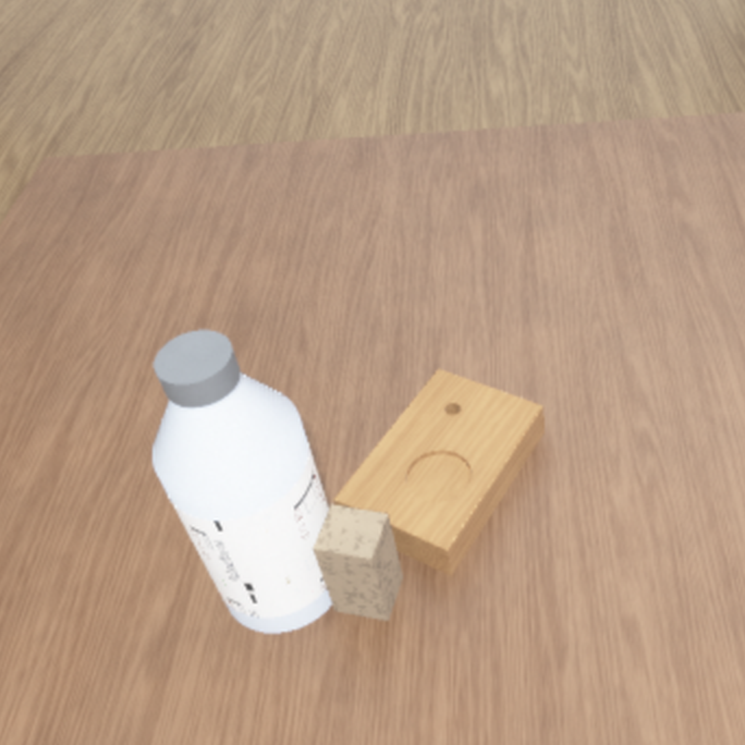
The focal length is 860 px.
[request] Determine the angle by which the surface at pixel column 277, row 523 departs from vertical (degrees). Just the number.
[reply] 0
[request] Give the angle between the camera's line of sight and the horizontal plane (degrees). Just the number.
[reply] 44
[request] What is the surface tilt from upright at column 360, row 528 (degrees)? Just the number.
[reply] 90
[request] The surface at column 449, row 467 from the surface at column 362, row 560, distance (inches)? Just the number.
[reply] 3.6
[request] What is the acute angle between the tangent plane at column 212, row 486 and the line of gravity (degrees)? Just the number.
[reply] 29
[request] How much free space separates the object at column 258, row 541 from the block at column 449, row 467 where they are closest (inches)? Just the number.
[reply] 0.3
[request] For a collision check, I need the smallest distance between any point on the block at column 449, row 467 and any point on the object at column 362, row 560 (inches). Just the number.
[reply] 0.5
